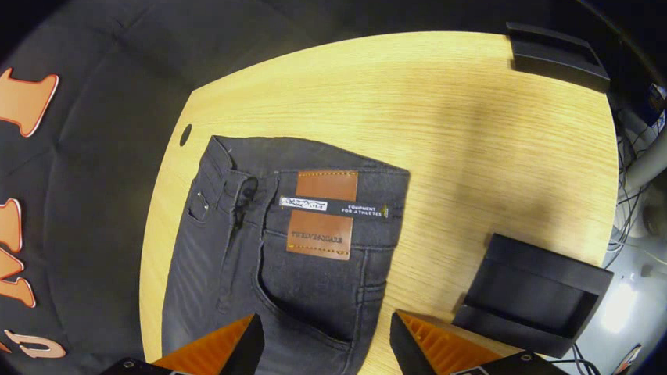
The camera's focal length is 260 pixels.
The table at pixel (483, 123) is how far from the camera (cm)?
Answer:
15.6cm.
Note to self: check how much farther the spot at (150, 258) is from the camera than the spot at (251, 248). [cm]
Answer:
23.0cm.
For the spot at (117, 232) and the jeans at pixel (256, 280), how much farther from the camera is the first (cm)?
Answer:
24.9cm.
